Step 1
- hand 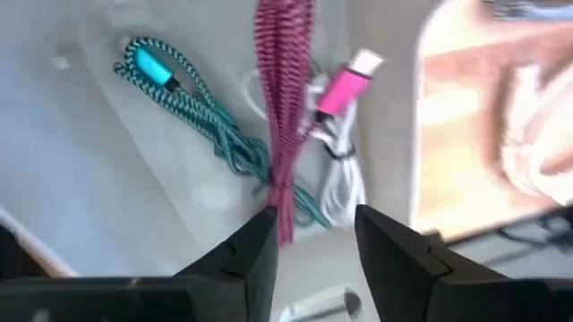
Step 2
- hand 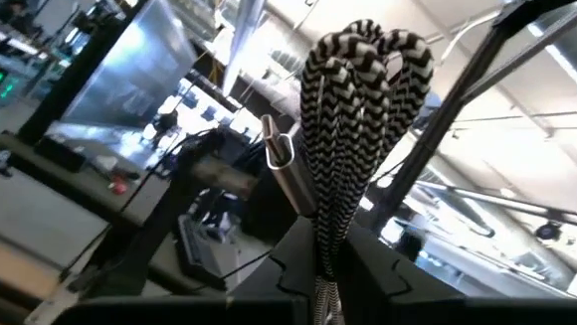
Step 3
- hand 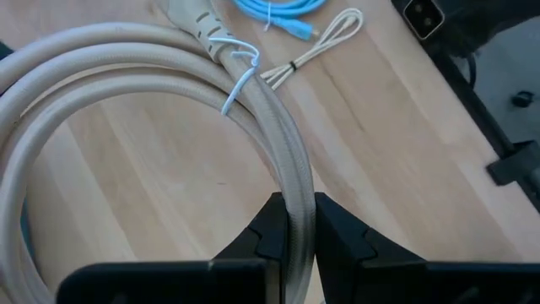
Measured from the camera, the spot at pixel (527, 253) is 29.2 centimetres away.
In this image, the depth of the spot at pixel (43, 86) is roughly 8.6 centimetres.
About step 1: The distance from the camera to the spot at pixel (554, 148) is 23.9 centimetres.
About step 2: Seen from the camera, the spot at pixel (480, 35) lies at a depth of 267.2 centimetres.
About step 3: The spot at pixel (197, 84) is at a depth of 9.2 centimetres.
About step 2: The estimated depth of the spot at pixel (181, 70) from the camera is 137.0 centimetres.
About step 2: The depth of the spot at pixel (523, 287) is 445.2 centimetres.
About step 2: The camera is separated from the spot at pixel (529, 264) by 446.8 centimetres.
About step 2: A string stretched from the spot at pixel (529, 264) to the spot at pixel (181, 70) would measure 530.6 centimetres.
